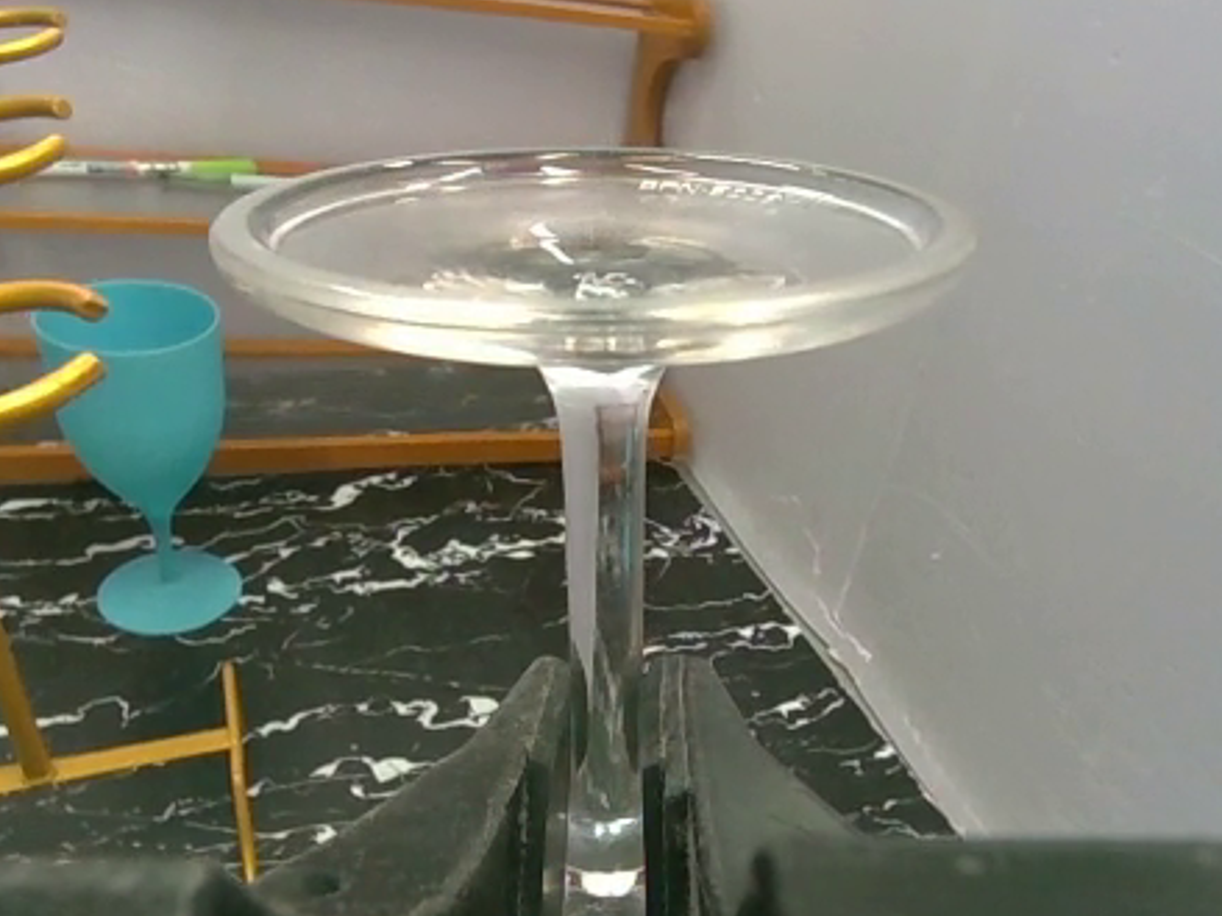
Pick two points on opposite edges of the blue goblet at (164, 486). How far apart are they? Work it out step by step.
Physical size ~ 18.4 cm
Endpoints: (116, 281), (198, 628)
Size in pixels = sqrt((198 - 116)**2 + (628 - 281)**2) = 357 px
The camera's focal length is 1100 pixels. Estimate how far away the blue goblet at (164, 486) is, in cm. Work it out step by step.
Distance from the camera = focal length * physical size / size in pixels = 1100 * 18.4 / 357 = 56.7 cm
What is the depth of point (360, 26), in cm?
74.9
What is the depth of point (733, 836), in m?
0.082
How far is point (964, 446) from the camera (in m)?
0.552
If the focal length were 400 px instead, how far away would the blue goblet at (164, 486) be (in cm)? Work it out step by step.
Distance from the camera = focal length * physical size / size in pixels = 400 * 18.4 / 357 = 20.6 cm
